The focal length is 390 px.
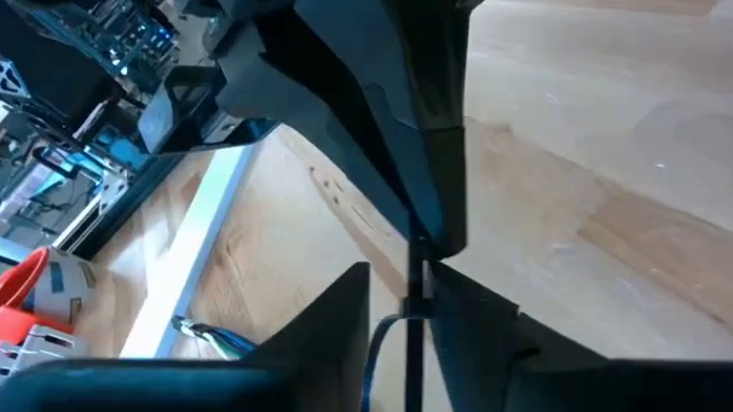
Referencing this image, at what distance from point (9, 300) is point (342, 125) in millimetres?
430

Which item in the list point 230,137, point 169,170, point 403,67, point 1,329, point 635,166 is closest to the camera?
point 403,67

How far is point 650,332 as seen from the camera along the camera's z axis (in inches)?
4.87

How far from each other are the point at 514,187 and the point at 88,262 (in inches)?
18.41

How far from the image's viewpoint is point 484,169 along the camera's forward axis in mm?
198

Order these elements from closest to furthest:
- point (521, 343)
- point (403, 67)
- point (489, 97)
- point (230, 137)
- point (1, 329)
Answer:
point (521, 343) < point (403, 67) < point (230, 137) < point (489, 97) < point (1, 329)

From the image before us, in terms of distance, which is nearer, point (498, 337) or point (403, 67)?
point (498, 337)

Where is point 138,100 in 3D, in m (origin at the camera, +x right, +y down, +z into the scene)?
(-0.267, -0.123, 0.457)

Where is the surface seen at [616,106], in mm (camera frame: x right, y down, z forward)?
(111, -44, 173)

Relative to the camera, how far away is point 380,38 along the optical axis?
0.306 ft

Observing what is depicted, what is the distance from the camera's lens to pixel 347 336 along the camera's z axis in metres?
0.064

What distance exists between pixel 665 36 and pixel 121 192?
509 mm

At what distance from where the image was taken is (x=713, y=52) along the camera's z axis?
16.1 centimetres

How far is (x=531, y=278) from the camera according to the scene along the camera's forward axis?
0.508ft

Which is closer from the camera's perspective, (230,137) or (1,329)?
(230,137)

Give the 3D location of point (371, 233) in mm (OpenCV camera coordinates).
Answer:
(3, 16, 219)

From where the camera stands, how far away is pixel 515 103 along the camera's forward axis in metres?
0.209

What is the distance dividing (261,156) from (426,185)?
0.884 ft

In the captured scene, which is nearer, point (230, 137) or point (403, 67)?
point (403, 67)

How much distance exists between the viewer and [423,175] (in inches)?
4.02

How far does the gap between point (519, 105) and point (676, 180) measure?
8.4 centimetres

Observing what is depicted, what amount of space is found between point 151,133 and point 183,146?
0.014 metres

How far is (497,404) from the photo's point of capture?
6.1cm
